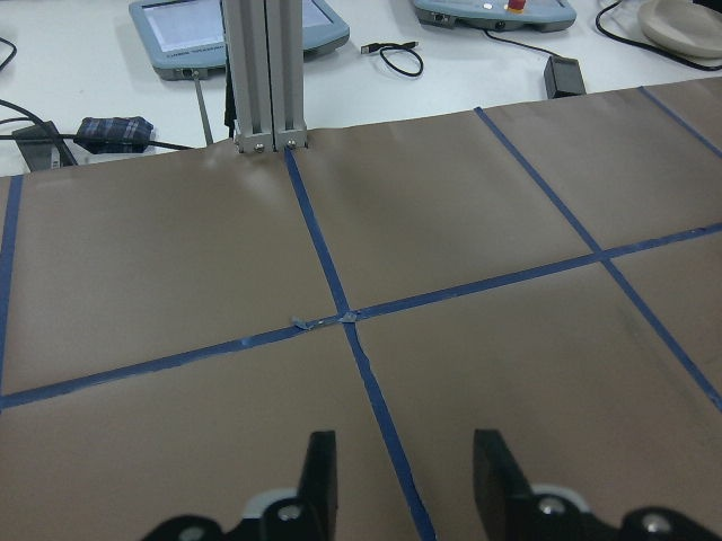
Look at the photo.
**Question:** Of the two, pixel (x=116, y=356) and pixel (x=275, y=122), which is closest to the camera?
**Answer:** Pixel (x=116, y=356) is the nearer one.

